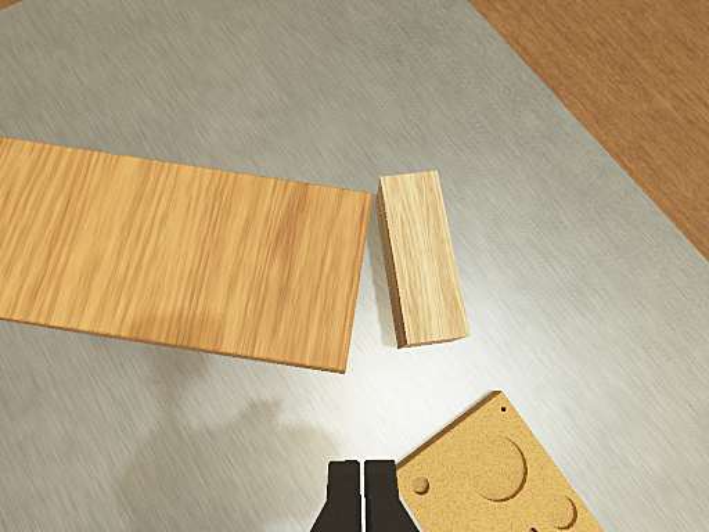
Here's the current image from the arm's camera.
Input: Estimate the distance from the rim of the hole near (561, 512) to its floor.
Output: 6 millimeters.
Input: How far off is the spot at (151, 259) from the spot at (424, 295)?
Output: 206 millimeters.
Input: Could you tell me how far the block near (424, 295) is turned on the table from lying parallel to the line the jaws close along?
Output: 84 degrees.
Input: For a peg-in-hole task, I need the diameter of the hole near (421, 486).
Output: 14 millimeters.
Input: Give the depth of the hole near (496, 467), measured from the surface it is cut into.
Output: 7 millimeters.
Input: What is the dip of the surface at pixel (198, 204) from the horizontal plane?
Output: 0 degrees.
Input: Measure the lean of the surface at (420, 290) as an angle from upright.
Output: 90 degrees.
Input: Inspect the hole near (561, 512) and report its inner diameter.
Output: 25 millimeters.
